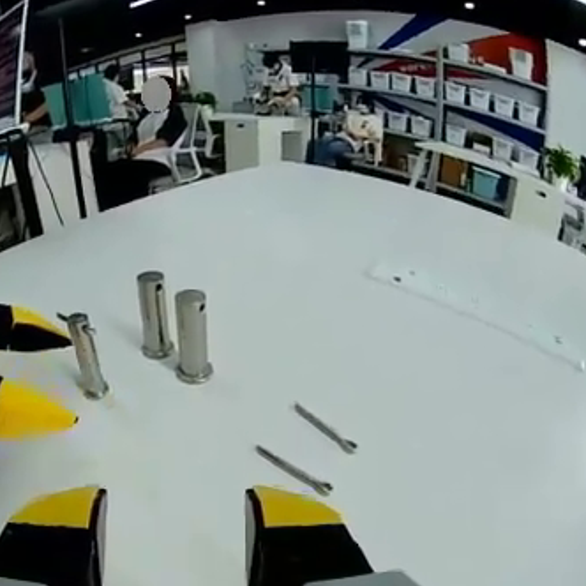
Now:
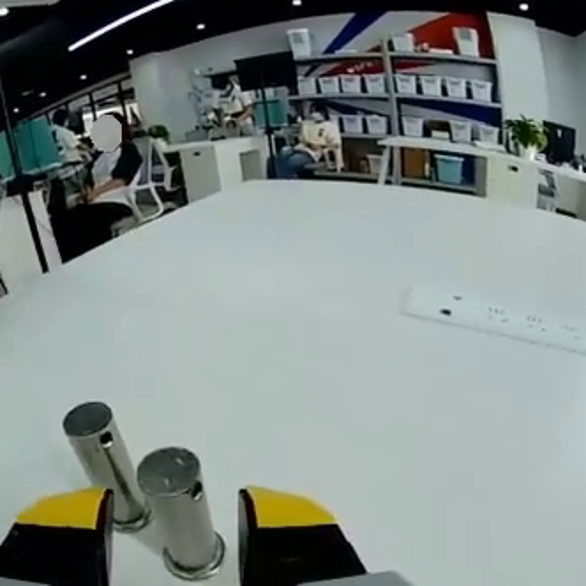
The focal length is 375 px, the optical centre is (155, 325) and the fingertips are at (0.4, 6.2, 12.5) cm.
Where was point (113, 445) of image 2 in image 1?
[161, 296]
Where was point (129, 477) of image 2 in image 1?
[165, 323]
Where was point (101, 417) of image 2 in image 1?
[156, 276]
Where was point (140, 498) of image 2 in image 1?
[167, 338]
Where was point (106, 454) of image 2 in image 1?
[156, 299]
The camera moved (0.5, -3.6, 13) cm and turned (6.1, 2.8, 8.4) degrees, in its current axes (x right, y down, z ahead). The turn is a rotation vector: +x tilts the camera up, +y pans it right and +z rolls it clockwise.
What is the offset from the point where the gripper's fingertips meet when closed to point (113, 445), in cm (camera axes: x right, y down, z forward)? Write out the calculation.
Same point in image 1: (161, 296)
Lens distortion: small
Corrected for the turn = (161, 296) rotated by (-6.1, -2.8, -8.4) degrees = (141, 337)
Parallax in y = 337 - 445 = -108 px
Pixels from centre = 337 - 325 = 12 px
Depth = (focal length × move down - pixels from centre × move ahead) / parallax = (375 × (-3.6) - 12 × 13) / (-108) = (-1350 - 156) / (-108) = -1506 / (-108) = 13.9 cm
Right of the camera ≈ -1.6 cm
Down from the camera ≈ 4.7 cm
From the fingertips = (right, down, depth) - fingertips = (-1.6, 4.7, 13.9) - (0.4, 6.2, 12.5) = (-2.0, -1.5, 1.4) cm
Between the fingers? maybe
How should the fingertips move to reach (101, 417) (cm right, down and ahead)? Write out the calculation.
Same point in image 1: (156, 276)
Lens distortion: small
Corrected for the turn = (156, 276) rotated by (-6.1, -2.8, -8.4) degrees = (134, 318)
Parallax in y = 318 - 417 = -99 px
Pixels from centre = 318 - 325 = -7 px
Depth = (focal length × move down - pixels from centre × move ahead) / parallax = (375 × (-3.6) - (-7) × 13) / (-99) = (-1350 - (-91)) / (-99) = -1259 / (-99) = 12.7 cm
Right of the camera = (x - centre x) × depth / focal length = (101 - 155) × 12.7 / 375 = -1.8 cm
Down from the camera = (y - centre y) × depth / focal length = (417 - 325) × 12.7 / 375 = 3.1 cm
From the fingertips = (right, down, depth) - fingertips = (-1.8, 3.1, 12.7) - (0.4, 6.2, 12.5) = (-2.2, -3.1, 0.2) cm
Between the fingers? no
